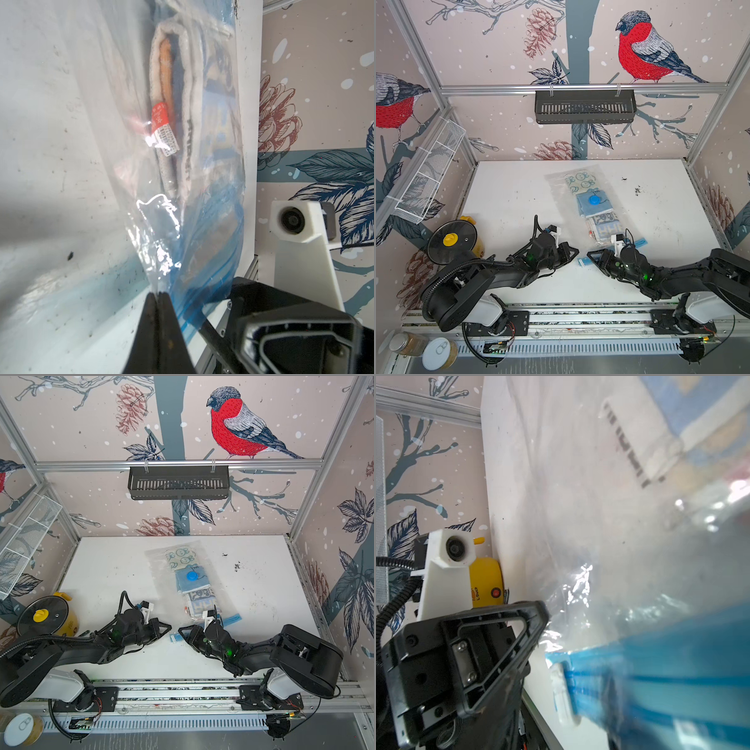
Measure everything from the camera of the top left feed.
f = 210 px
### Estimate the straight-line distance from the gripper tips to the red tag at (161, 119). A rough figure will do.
Roughly 0.11 meters

